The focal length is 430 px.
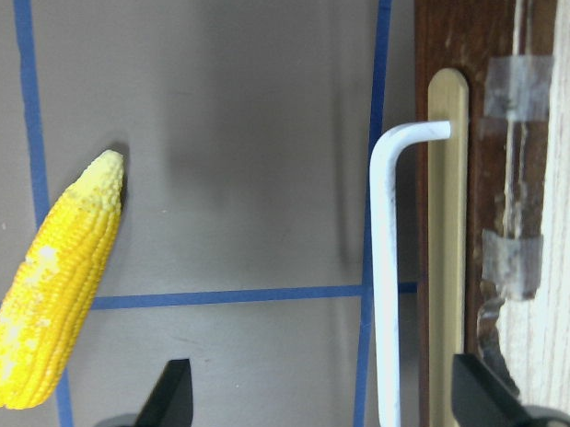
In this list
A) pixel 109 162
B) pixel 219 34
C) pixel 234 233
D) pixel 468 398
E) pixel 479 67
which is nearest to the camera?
pixel 468 398

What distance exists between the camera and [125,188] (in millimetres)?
309

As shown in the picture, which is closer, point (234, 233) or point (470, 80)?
point (470, 80)

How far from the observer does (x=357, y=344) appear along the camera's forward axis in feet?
1.210

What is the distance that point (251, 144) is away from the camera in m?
0.318

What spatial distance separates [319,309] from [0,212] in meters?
0.249

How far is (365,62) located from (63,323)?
0.916ft

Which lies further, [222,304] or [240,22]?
[222,304]

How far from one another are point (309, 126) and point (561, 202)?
0.630ft

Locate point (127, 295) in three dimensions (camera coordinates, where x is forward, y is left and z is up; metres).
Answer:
(0.325, 0.120, -0.063)

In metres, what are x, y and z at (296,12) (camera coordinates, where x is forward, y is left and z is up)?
(0.304, -0.008, 0.143)

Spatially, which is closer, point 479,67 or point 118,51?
point 479,67

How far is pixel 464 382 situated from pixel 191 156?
0.777 feet

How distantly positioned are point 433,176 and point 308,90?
0.487 feet

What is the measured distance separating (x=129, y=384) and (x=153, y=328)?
0.051 m

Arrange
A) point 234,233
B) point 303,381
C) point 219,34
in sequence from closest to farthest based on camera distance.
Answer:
1. point 219,34
2. point 234,233
3. point 303,381

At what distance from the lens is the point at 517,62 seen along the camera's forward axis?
0.482 feet

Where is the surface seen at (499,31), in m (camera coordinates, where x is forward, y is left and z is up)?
(0.151, -0.076, 0.065)

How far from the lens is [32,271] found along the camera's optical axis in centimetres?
26.9

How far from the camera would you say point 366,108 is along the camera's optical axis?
327 millimetres

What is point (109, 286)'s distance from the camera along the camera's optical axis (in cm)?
32.1

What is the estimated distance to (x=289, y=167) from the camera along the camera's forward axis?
12.85 inches

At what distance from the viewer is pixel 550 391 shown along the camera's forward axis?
196 millimetres
